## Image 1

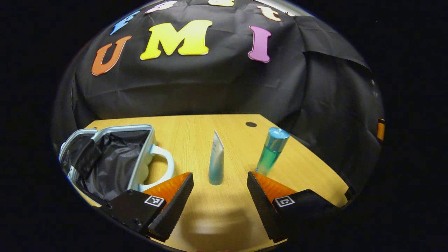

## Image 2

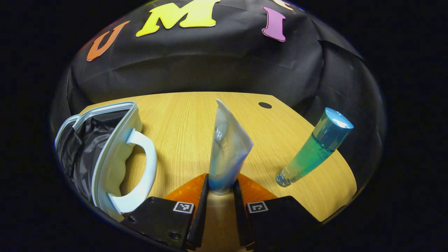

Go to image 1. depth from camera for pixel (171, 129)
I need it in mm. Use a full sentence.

The scene depth at pixel (171, 129) is 395 millimetres.

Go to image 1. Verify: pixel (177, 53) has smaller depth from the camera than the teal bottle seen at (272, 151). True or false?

False

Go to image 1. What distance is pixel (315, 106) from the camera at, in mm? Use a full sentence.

Relative to the camera, pixel (315, 106) sits at a depth of 489 millimetres.

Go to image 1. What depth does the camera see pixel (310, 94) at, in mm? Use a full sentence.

As far as I can tell, pixel (310, 94) is 524 millimetres from the camera.

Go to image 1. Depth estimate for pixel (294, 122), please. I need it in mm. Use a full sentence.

The scene depth at pixel (294, 122) is 692 millimetres.

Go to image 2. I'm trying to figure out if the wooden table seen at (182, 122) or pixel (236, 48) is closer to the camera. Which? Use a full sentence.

Between the wooden table seen at (182, 122) and pixel (236, 48), the one more in the foreground is the wooden table seen at (182, 122).

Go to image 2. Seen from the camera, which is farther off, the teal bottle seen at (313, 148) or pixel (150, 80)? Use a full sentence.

Measured from the camera, the farther of the teal bottle seen at (313, 148) and pixel (150, 80) is pixel (150, 80).

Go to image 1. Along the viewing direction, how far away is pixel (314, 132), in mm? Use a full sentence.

Pixel (314, 132) sits 532 millimetres from the camera.

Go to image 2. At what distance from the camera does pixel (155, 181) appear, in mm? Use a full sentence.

The range from the camera to pixel (155, 181) is 125 millimetres.

